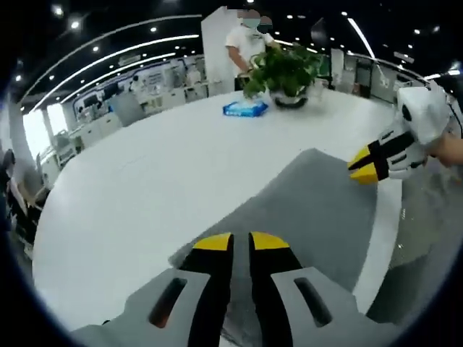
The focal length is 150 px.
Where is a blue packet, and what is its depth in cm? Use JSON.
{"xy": [244, 108], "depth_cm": 56.5}
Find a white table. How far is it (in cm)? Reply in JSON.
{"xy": [145, 194], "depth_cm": 25.9}
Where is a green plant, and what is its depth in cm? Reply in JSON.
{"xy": [283, 69], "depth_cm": 50.4}
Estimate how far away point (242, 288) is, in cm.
12.5
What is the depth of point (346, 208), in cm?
18.9
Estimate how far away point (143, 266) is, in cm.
14.4
